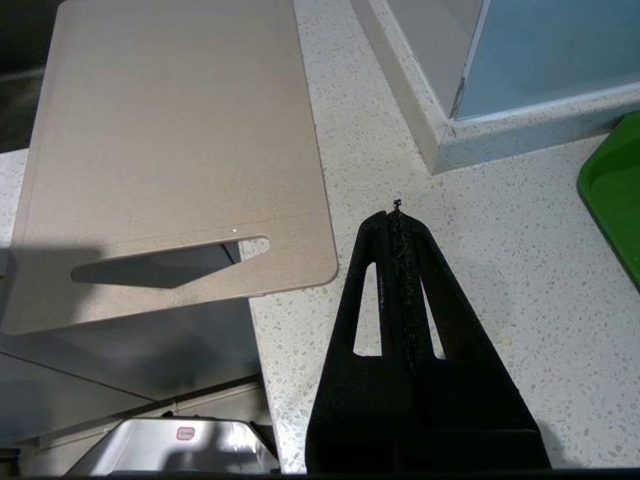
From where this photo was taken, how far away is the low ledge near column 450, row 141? 33.3 cm
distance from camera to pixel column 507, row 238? 33.0 cm
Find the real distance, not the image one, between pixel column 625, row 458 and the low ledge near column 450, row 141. 24.7 cm
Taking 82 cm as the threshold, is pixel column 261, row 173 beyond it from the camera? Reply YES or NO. NO
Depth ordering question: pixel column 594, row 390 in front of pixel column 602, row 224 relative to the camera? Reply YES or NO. YES
